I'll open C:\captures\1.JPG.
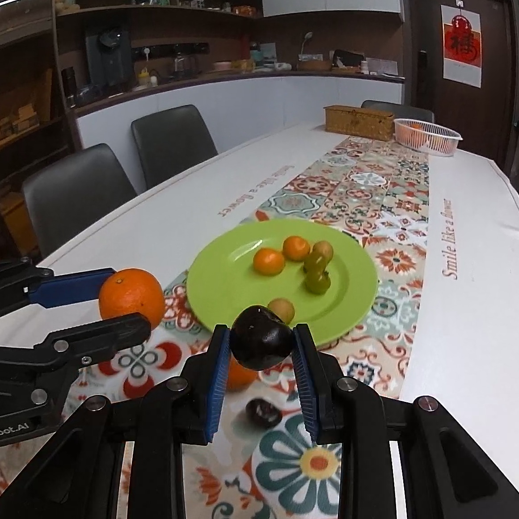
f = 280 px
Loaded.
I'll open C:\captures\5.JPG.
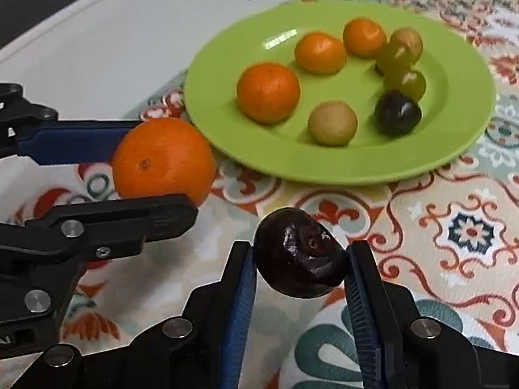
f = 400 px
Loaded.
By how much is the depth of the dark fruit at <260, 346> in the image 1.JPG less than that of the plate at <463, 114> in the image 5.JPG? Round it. 13 centimetres.
